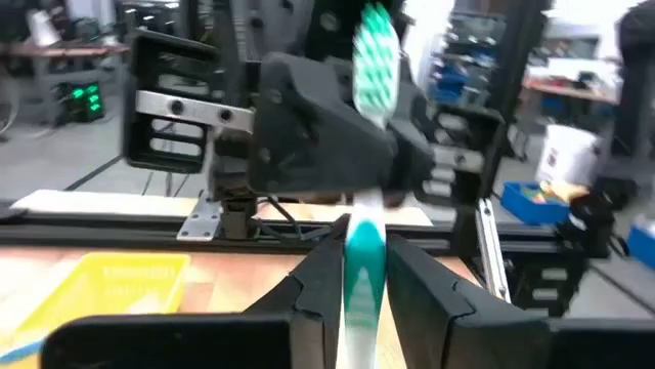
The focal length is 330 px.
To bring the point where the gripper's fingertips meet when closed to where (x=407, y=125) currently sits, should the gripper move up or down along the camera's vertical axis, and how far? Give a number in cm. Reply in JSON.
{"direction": "up", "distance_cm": 4.4}

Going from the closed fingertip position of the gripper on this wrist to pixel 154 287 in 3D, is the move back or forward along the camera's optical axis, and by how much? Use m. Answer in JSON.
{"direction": "forward", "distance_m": 0.265}

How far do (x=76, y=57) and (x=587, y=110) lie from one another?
5985 millimetres

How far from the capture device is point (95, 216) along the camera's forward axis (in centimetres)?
51.3

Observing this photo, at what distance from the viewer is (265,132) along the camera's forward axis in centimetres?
13.3

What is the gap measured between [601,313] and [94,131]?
486.8 cm

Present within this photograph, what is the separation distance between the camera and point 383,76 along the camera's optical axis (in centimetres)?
12.4

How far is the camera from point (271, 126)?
0.13 meters

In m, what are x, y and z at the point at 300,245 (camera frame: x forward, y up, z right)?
(0.505, -0.087, -0.045)

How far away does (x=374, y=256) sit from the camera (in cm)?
9.8

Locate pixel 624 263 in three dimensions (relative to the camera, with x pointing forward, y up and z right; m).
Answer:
(2.220, -0.512, 1.994)

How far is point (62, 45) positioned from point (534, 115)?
19.003ft

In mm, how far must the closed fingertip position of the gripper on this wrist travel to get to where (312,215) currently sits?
503

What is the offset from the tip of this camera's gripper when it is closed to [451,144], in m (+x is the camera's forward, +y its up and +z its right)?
(0.076, 0.044, 0.058)

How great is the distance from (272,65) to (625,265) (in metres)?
2.93

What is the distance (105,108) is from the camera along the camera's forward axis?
15.215 ft

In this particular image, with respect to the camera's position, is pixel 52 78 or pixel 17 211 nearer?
pixel 17 211

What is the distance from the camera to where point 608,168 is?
52.9 centimetres

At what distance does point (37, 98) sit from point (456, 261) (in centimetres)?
508.1

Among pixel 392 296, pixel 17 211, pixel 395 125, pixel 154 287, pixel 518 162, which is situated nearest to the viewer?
pixel 392 296

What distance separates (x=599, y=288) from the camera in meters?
1.94

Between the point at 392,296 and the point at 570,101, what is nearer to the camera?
the point at 392,296

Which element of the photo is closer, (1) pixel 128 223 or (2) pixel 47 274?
(2) pixel 47 274

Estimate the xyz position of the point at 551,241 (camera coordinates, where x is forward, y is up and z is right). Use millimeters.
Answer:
(584, -94, 393)

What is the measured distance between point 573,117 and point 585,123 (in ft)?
0.58

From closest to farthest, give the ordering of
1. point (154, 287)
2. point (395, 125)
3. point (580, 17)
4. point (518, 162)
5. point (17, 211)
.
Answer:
point (395, 125), point (154, 287), point (17, 211), point (580, 17), point (518, 162)

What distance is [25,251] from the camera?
17.58 inches
